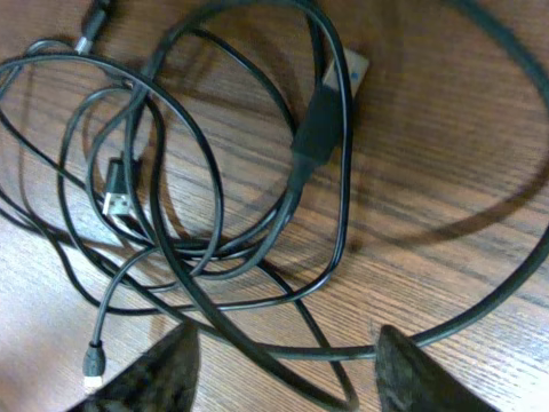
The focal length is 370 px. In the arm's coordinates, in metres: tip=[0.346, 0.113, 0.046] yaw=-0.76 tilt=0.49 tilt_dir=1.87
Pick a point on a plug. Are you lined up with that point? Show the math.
Plug: pixel (117, 200)
Spot straight below the gripper: (353, 268)
Gap right in the picture ≈ -0.121 m
Gap up in the picture ≈ 0.019 m
Picture right, in the arm's axes = (cos(yaw), sin(yaw)) = (cos(-0.76), sin(-0.76)) = (0.725, -0.689)
Picture up, in the arm's axes = (-sin(yaw), cos(yaw)) = (0.689, 0.725)
Move = gap right · picture right + gap up · picture up = -0.121 · (0.725, -0.689) + 0.019 · (0.689, 0.725) = (-0.075, 0.097) m
Goal = tip + move = (0.346, 0.113) + (-0.075, 0.097) = (0.271, 0.210) m
Length of the move = √((-0.075)² + 0.097²) = 0.123 m
Lined up (within 0.02 m)? 0.123 ≥ 0.02, so no
